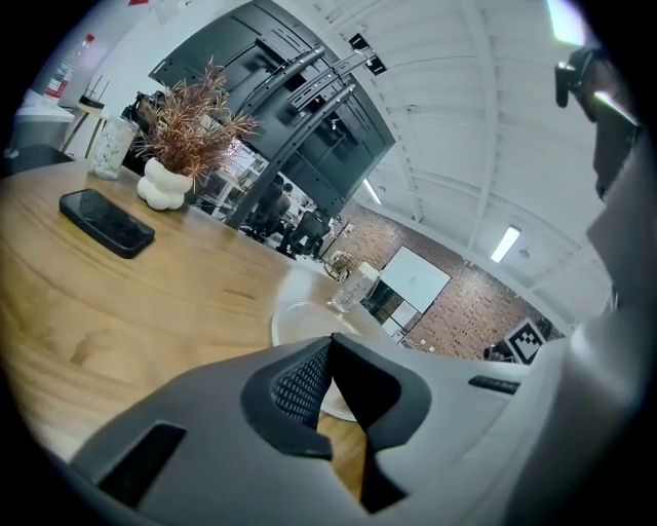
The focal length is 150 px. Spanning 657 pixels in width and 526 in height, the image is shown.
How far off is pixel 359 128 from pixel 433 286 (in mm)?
2873

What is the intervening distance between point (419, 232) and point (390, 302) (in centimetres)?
192.7

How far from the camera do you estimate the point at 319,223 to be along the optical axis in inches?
99.95

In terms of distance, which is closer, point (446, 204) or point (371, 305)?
point (446, 204)

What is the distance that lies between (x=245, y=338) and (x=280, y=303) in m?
0.12

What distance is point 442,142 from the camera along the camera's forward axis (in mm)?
1561

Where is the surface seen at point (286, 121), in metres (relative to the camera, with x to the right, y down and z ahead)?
(-0.179, -0.580, 0.506)

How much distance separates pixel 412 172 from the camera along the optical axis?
8.529 ft

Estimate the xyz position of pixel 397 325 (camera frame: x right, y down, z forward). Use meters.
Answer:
(1.471, 1.400, 3.074)

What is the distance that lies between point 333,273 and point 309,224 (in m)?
1.86

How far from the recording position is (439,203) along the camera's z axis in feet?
9.08

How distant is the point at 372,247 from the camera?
4.15m

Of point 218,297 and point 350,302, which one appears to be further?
point 350,302

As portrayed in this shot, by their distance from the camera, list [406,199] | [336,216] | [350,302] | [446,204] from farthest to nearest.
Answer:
[406,199]
[446,204]
[336,216]
[350,302]

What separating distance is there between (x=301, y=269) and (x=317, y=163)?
522 millimetres

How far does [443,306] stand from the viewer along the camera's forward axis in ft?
9.40

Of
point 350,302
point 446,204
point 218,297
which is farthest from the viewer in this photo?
point 446,204

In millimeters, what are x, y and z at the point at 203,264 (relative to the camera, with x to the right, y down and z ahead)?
(-206, 6, 213)

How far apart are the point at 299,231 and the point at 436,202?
2890 mm

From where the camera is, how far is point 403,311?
10.212ft

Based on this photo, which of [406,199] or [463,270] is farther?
[406,199]

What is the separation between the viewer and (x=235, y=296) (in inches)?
8.40

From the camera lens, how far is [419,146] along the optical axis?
76.10 inches
